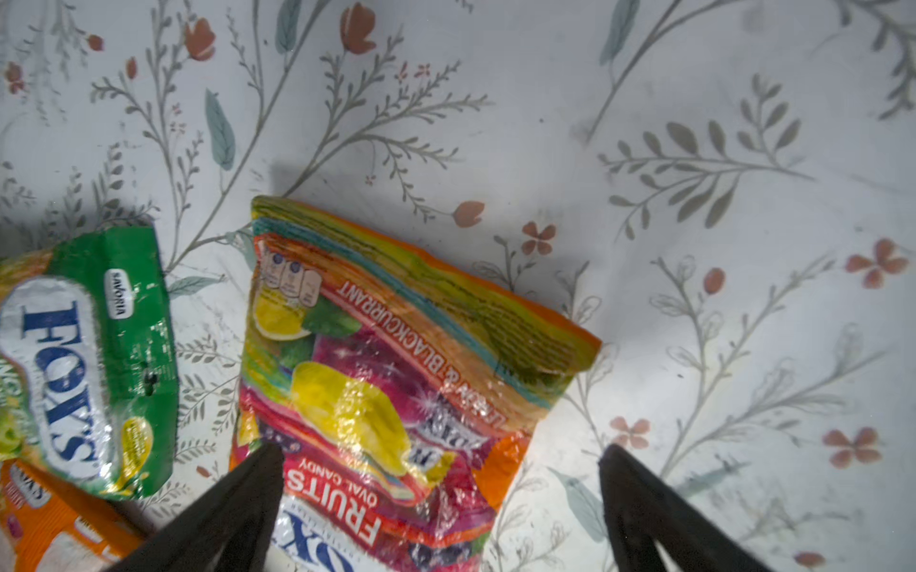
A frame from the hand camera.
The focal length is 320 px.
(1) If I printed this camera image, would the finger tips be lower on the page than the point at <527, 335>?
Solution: yes
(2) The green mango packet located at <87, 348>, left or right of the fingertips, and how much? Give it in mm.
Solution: 171 mm to the left
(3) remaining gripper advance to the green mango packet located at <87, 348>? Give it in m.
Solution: 0.059 m
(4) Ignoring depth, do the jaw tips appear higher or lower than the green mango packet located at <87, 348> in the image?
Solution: lower
